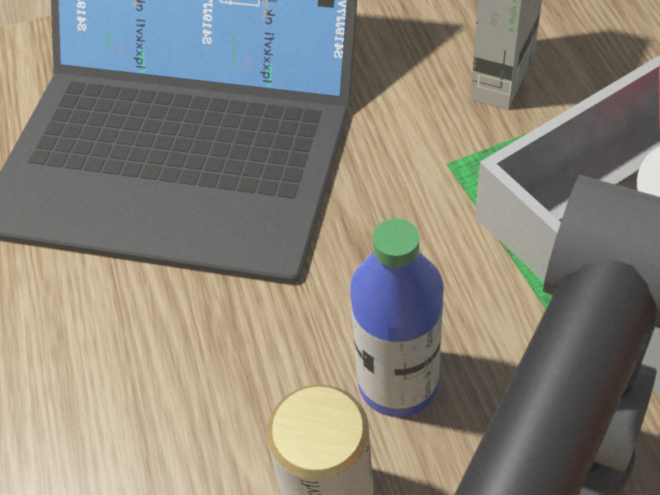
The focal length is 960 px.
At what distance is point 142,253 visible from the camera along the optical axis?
0.849m

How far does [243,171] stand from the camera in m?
0.898

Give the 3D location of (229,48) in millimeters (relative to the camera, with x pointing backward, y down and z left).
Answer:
(-945, -195, 98)

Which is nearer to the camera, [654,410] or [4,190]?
[654,410]

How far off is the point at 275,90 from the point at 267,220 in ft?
0.517

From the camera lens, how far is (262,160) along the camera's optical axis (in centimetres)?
90.3

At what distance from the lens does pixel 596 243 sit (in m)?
0.516

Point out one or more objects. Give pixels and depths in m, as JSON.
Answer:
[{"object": "bottle", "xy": [397, 322], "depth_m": 0.643}, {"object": "laptop", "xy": [185, 133], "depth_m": 0.931}, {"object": "can", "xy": [321, 443], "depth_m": 0.611}]

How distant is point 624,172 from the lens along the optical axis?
880mm

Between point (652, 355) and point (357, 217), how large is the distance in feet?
0.933

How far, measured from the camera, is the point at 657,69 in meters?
0.859

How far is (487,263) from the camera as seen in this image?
0.833 m

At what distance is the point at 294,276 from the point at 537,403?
1.227 feet

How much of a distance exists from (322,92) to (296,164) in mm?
88

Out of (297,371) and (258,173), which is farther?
(258,173)

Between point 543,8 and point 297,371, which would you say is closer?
point 297,371

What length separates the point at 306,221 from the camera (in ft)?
2.816

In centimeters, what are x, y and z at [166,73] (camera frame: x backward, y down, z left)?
(-96.8, -17.4, 16.5)
